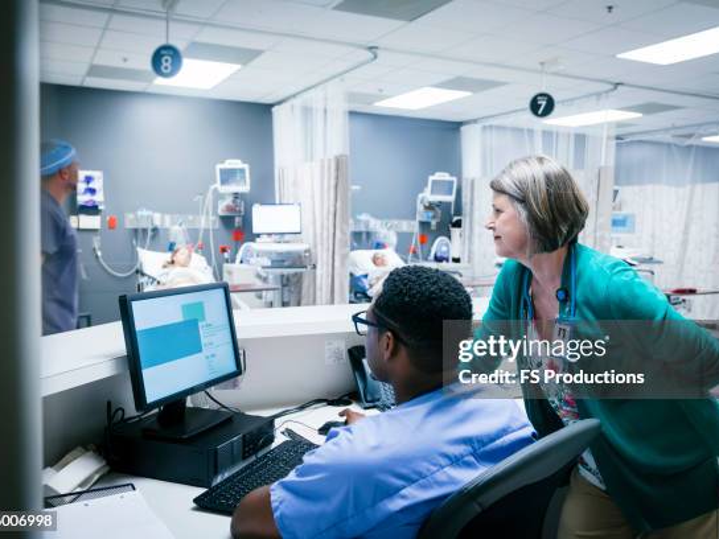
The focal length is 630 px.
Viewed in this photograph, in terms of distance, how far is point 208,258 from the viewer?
6.92 meters

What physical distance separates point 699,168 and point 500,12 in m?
7.98

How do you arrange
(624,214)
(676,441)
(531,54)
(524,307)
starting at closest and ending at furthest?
(676,441)
(524,307)
(531,54)
(624,214)

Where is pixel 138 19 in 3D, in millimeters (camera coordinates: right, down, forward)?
(-1497, -1695, 4257)

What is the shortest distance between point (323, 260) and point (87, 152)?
8.92ft

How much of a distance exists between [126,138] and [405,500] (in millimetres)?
6216

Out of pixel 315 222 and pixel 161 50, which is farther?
pixel 315 222

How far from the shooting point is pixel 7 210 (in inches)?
10.2

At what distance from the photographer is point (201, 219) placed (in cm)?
680

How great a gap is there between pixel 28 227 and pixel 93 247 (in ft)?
21.6

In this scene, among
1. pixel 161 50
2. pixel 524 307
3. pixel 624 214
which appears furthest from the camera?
pixel 624 214

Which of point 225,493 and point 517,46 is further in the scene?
point 517,46

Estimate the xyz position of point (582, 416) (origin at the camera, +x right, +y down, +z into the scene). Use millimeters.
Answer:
(515, 341, 1438)

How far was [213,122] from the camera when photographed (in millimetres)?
6817

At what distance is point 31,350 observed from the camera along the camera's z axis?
0.28 meters

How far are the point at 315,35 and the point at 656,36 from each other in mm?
2509

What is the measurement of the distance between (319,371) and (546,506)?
1.24 meters

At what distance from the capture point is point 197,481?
1.48 m

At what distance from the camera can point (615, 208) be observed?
8558mm

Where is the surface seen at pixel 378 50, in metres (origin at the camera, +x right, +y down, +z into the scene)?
(0.15, -1.73, 4.95)

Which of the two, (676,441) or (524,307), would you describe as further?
(524,307)

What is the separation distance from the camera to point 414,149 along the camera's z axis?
26.6 feet

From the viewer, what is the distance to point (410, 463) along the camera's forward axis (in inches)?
37.7
